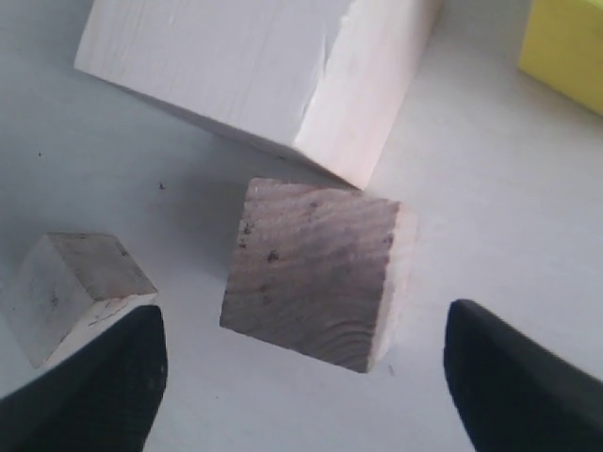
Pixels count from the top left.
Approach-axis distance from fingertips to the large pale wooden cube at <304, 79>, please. ~15 mm.
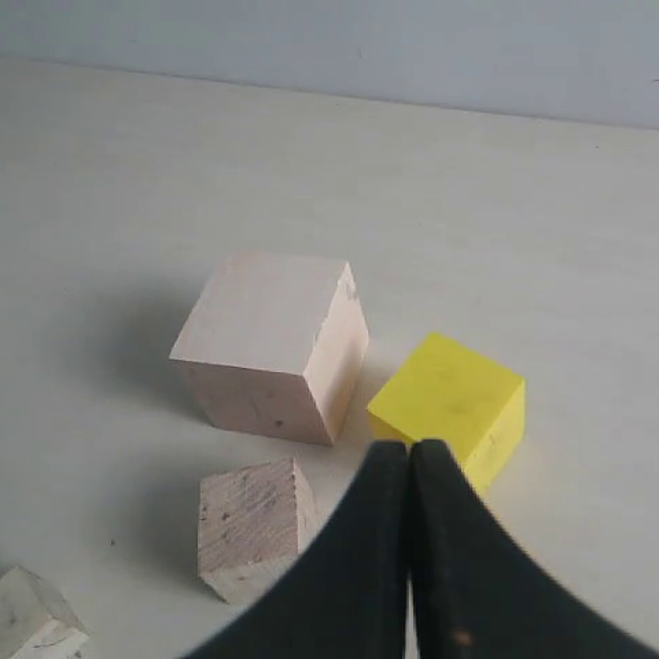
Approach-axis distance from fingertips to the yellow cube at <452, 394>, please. ~210 mm.
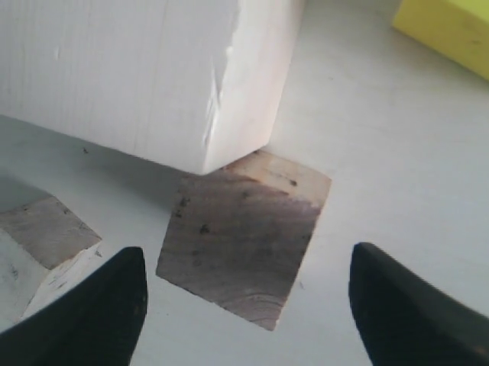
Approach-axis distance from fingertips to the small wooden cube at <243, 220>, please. ~11 mm.
